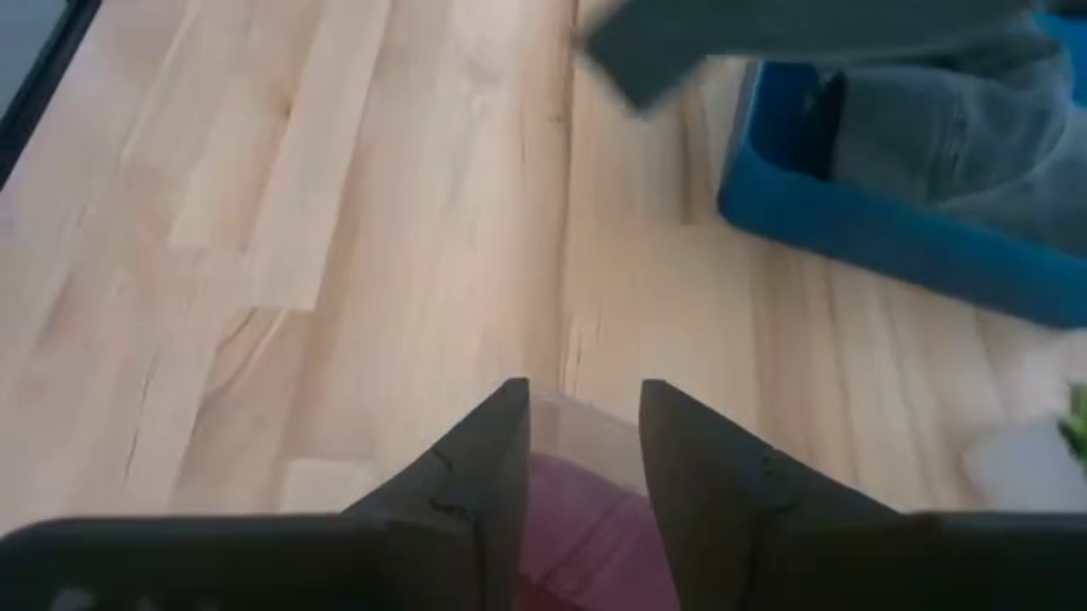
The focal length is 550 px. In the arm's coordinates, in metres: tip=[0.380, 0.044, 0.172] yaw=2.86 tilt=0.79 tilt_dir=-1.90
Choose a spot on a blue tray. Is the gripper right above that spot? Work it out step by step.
Blue tray: at (1021, 279)
Going straight down, the gripper lands at: (540, 498)
Gap right in the picture ~ 0.259 m
Gap up in the picture ~ 0.110 m
Picture right, in the arm's axes = (cos(yaw), sin(yaw)) = (cos(2.86), sin(2.86)) = (-0.961, 0.278)
Picture up, in the arm's axes = (-sin(yaw), cos(yaw)) = (-0.278, -0.961)
Move = gap right * picture right + gap up * picture up = 0.259 * (-0.961, 0.278) + 0.110 * (-0.278, -0.961) = (-0.279, -0.034) m
Goal = tip + move = (0.380, 0.044) + (-0.279, -0.034) = (0.101, 0.010) m
Length of the move = sqrt((-0.279)**2 + (-0.034)**2) = 0.281 m
Lined up (within 0.02 m)? 0.281 >= 0.02, so no
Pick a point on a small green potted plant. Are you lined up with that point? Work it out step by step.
Small green potted plant: at (1028, 464)
Going straight down, the gripper lands at: (540, 498)
Gap right in the picture ~ 0.230 m
Gap up in the picture ~ 0.014 m
Picture right, in the arm's axes = (cos(yaw), sin(yaw)) = (cos(2.86), sin(2.86)) = (-0.961, 0.278)
Picture up, in the arm's axes = (-sin(yaw), cos(yaw)) = (-0.278, -0.961)
Move = gap right * picture right + gap up * picture up = 0.230 * (-0.961, 0.278) + 0.014 * (-0.278, -0.961) = (-0.225, 0.050) m
Goal = tip + move = (0.380, 0.044) + (-0.225, 0.050) = (0.155, 0.094) m
Length of the move = sqrt((-0.225)**2 + 0.050**2) = 0.230 m
Lined up (within 0.02 m)? 0.230 >= 0.02, so no
